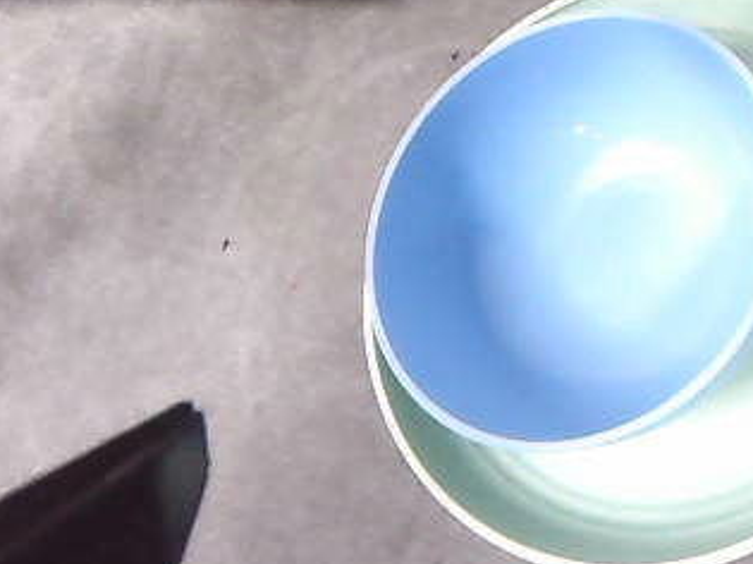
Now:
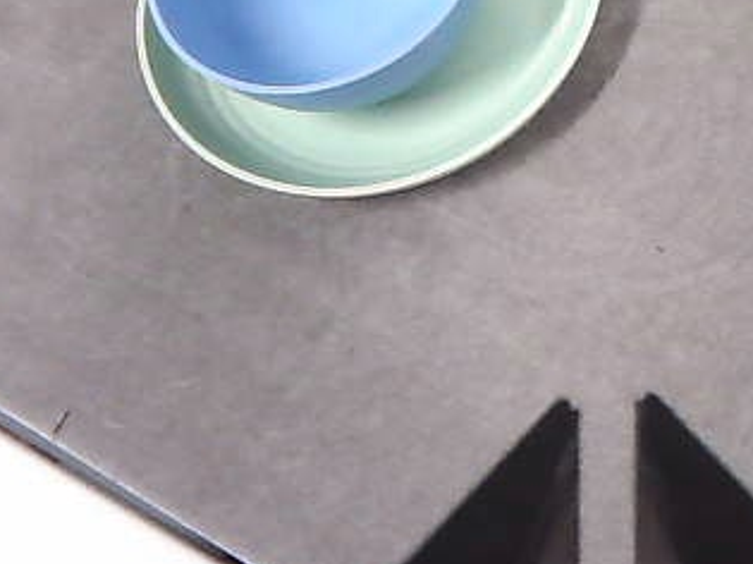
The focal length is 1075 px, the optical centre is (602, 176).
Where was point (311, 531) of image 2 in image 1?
out of view
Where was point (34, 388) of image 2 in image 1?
out of view
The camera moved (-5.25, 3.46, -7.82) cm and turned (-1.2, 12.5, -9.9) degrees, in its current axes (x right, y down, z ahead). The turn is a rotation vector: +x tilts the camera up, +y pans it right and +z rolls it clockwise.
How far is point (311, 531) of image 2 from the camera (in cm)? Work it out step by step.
Same point in image 1: out of view, so can't triangulate
Estimated depth ≈ 38.6 cm
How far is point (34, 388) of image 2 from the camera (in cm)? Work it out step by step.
Same point in image 1: out of view, so can't triangulate
Estimated depth ≈ 42.3 cm
